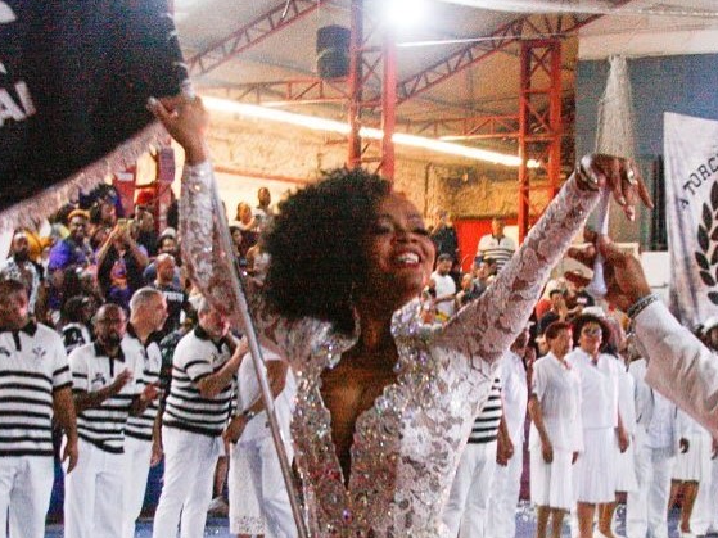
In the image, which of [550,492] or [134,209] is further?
[134,209]

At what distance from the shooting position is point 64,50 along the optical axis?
359 cm

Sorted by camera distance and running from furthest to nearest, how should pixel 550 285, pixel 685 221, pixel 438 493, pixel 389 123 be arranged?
pixel 389 123 > pixel 550 285 > pixel 685 221 > pixel 438 493

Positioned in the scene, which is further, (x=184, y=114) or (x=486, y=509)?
(x=486, y=509)

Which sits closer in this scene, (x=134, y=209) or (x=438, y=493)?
(x=438, y=493)

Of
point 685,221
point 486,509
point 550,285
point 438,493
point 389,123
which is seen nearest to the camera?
point 438,493

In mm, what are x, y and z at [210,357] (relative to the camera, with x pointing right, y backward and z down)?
(-1074, -10449, 642)

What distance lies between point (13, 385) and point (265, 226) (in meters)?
5.41

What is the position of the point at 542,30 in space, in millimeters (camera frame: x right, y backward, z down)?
(3373, -26219, -4390)

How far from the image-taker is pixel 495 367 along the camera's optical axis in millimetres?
3585

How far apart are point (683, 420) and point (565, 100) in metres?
16.1

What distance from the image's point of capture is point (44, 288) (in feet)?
43.9

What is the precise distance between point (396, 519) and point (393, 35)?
20231 millimetres

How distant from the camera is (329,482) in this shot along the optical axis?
3537mm

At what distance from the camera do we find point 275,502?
10285 mm

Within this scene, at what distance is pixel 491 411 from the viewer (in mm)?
10729

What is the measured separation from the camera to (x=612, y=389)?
1236cm

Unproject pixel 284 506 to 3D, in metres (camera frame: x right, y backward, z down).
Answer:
(-0.53, -10.25, 1.70)

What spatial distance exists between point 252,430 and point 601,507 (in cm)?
415

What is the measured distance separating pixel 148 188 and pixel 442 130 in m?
11.4

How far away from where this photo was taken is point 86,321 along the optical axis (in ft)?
41.1

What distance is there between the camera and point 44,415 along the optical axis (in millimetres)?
9130

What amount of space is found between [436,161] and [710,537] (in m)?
21.3
